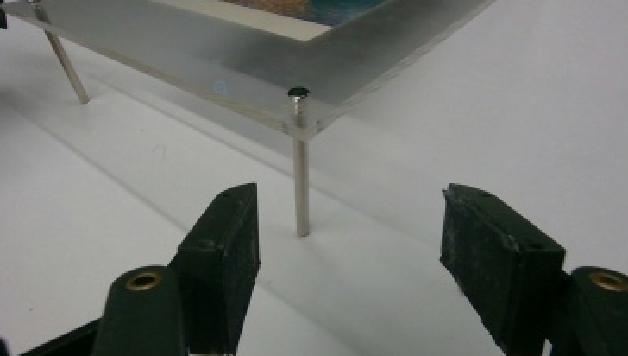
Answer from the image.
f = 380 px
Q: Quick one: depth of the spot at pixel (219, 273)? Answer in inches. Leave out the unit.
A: 2.7
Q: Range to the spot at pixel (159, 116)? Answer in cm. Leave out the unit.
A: 25.5
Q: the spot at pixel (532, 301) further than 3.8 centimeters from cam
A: yep
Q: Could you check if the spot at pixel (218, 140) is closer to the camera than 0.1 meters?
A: nope
